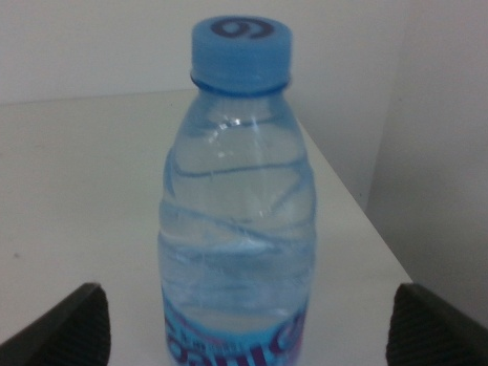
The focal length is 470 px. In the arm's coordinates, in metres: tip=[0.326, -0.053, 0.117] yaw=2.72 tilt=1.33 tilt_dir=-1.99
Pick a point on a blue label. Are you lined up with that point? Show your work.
Blue label: at (231, 344)
Going straight down, the gripper lands: below the picture
Offset right in the picture ≈ -0.006 m
Offset up in the picture ≈ 0.039 m
Picture right, in the arm's axes = (cos(yaw), sin(yaw)) = (cos(2.72), sin(2.72)) = (-0.912, 0.409)
Picture up, in the arm's axes = (-sin(yaw), cos(yaw)) = (-0.409, -0.912)
Move = offset right × picture right + offset up × picture up = -0.006 × (-0.912, 0.409) + 0.039 × (-0.409, -0.912) = (-0.010, -0.038) m
Target = tip + move = (0.326, -0.053) + (-0.010, -0.038) = (0.316, -0.091) m
Distance to move = √((-0.010)² + (-0.038)²) = 0.039 m
Lined up (within 0.02 m)? 0.039 ≥ 0.02, so no
